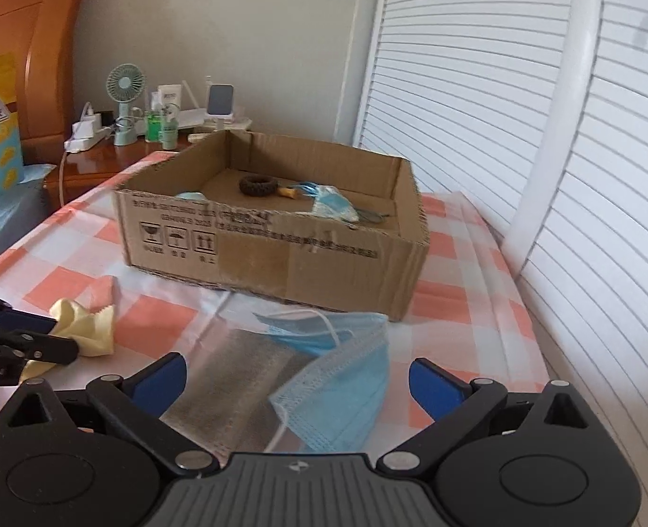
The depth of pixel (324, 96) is 39.9 inches.
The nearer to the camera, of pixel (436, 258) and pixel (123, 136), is pixel (436, 258).
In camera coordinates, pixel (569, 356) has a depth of 12.7 inches.
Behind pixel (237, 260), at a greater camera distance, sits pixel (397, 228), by 5.0 inches.
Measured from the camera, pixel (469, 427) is 2.5 inches away.
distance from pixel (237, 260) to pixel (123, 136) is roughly 28.1 inches
